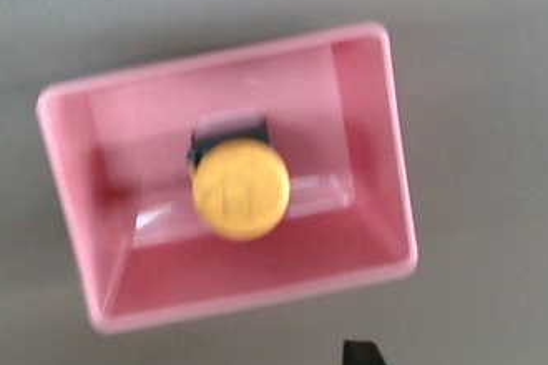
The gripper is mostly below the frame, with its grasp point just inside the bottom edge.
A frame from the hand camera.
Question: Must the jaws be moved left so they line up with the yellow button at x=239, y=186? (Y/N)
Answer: N

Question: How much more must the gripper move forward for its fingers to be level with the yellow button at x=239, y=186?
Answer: approx. 9.7 centimeters

